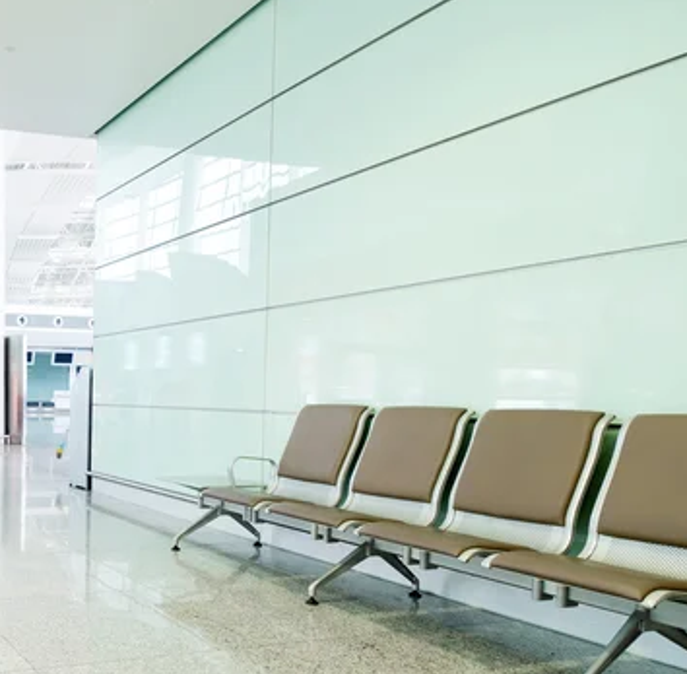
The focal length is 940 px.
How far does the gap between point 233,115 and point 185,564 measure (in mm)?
3403

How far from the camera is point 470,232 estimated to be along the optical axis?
4586mm

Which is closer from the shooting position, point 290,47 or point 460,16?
point 460,16

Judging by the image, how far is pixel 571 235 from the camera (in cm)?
403

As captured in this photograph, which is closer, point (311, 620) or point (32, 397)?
point (311, 620)

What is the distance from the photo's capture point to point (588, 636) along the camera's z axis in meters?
3.75

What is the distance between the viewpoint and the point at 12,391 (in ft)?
65.7

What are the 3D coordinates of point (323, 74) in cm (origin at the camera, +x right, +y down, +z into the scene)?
(-13, -160, 589)

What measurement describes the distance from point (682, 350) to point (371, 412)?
6.41ft

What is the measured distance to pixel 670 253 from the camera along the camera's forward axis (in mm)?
3602

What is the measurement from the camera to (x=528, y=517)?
371cm

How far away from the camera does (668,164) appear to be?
3650 mm

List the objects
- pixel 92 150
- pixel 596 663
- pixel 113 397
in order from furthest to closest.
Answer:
pixel 92 150
pixel 113 397
pixel 596 663

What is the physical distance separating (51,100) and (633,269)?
6.77m

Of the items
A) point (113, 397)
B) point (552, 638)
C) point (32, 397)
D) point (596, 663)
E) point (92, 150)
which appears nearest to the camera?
point (596, 663)

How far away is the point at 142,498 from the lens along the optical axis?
27.2 feet

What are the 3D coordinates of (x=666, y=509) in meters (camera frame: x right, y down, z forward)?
(1.08, 0.58, 3.19)

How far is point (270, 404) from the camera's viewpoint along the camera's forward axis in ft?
20.3

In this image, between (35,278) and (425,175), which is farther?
(35,278)

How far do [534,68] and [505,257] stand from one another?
0.83 metres

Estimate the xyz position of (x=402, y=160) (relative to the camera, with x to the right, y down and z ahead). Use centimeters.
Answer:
(31, -93, 509)

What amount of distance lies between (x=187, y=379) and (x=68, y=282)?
38.2 m

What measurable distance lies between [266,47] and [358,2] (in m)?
1.19
